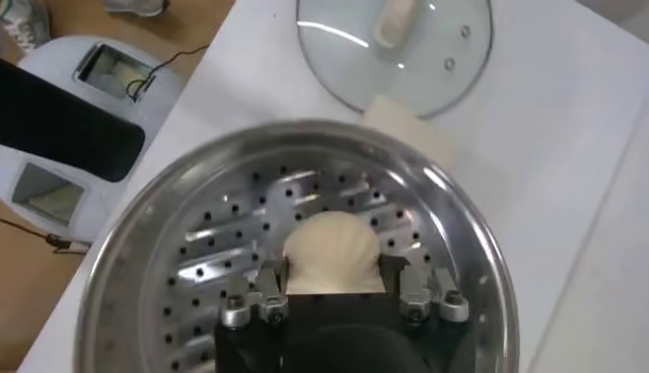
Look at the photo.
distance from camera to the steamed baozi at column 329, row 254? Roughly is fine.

23 cm

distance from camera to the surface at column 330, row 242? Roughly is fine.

23 cm

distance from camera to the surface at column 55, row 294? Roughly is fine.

109 cm

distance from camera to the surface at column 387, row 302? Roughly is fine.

17 cm

